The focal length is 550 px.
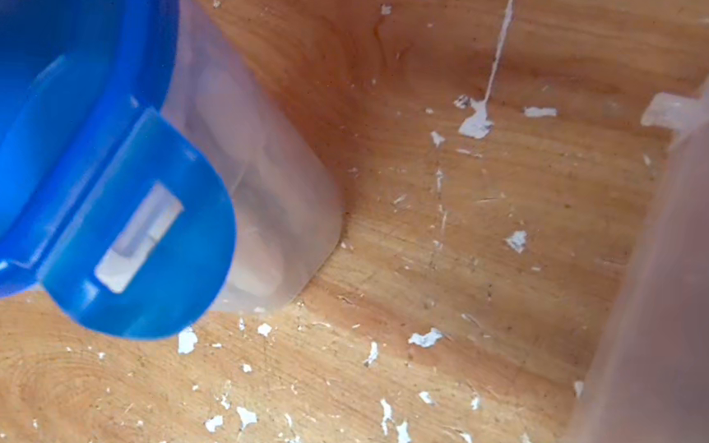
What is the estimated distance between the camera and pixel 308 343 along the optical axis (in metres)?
0.220

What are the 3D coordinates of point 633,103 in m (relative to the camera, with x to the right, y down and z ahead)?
(0.089, -0.034, 0.213)

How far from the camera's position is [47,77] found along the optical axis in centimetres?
9.0

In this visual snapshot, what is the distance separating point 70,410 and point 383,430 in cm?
15.2

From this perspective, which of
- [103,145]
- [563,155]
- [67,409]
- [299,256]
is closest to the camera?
[103,145]

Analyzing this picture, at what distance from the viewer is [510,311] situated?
206 mm

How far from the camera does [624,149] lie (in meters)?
0.210

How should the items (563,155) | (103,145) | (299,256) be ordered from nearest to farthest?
1. (103,145)
2. (299,256)
3. (563,155)

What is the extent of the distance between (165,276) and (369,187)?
0.488ft

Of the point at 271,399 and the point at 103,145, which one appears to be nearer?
the point at 103,145

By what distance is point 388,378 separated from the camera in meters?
0.210

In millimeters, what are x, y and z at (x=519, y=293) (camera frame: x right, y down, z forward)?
(55, 25, 207)

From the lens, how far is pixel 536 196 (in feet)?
0.699

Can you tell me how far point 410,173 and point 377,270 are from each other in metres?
0.037

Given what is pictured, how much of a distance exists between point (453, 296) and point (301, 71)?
0.357 feet

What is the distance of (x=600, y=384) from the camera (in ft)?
0.639

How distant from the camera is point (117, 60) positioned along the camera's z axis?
0.281 feet

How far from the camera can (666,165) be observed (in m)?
0.207

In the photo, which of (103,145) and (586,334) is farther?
(586,334)

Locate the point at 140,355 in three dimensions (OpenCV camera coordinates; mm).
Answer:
(-99, 57, 236)

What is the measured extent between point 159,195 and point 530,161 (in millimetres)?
160

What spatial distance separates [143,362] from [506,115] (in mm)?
175
